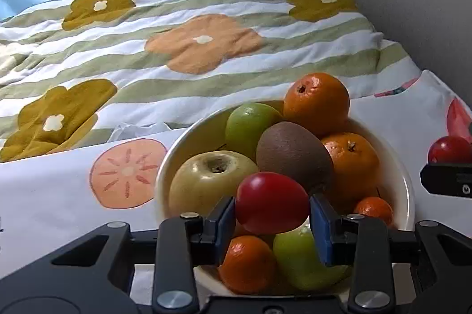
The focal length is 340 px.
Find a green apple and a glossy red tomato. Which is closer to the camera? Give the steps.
Green apple: pixel (208, 177), depth ≈ 21.1 cm
Glossy red tomato: pixel (273, 204), depth ≈ 13.9 cm
Comparison: 13.9 < 21.1
Closer: glossy red tomato
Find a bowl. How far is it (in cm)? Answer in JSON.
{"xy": [205, 135], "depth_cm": 29.3}
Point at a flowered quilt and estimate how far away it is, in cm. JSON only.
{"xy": [175, 50], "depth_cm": 77.4}
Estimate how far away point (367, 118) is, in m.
0.361
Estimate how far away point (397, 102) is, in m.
0.379
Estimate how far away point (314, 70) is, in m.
0.732
